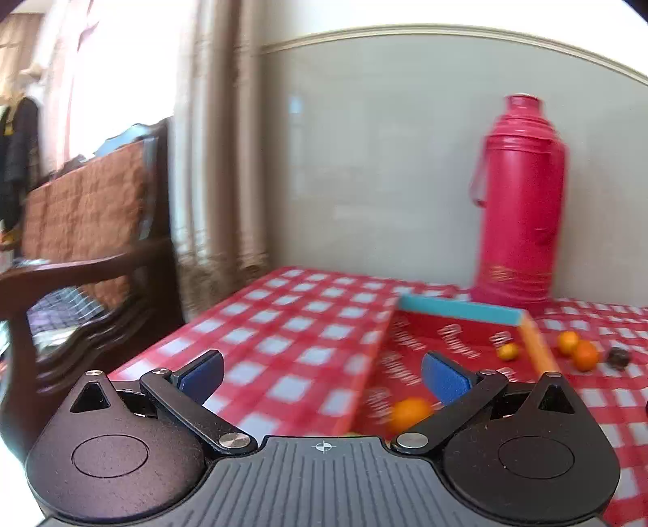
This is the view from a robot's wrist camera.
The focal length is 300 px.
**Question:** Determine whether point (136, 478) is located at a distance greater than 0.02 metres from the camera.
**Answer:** yep

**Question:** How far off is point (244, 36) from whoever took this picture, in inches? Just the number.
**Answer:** 19.3

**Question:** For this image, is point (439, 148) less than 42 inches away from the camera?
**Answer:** yep

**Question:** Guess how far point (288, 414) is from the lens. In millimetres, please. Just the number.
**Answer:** 245

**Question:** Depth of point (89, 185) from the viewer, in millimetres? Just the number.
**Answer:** 762

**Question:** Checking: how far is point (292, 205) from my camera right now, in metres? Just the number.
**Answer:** 0.667

